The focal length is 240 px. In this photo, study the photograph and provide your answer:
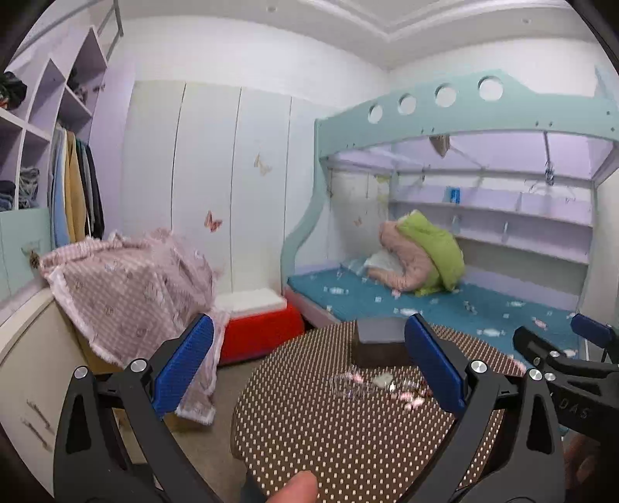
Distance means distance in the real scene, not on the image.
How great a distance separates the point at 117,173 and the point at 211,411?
1.387 meters

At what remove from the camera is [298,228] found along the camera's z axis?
176.2 cm

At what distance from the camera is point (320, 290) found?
5.103ft

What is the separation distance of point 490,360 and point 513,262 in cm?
141.2

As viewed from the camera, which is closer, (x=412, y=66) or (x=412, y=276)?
(x=412, y=276)

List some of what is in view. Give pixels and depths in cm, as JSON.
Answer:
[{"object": "bunk bed", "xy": [445, 305], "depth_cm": 127.5}]

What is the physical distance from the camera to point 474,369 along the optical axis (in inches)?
2.36

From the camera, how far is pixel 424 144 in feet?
6.025

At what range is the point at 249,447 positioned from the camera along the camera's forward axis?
0.230 m

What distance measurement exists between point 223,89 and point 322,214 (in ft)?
3.991

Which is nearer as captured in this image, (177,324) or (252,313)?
(177,324)

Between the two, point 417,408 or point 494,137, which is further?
point 494,137

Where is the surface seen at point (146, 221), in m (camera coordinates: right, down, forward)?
(-1.002, -0.170, 1.203)

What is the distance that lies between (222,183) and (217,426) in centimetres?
141.3

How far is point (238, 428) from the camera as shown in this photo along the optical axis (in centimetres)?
26.2

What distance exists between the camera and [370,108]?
3.898ft

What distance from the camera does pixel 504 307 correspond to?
3.698 feet

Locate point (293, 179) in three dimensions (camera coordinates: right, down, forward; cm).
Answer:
(-12.0, -51.0, 168.2)
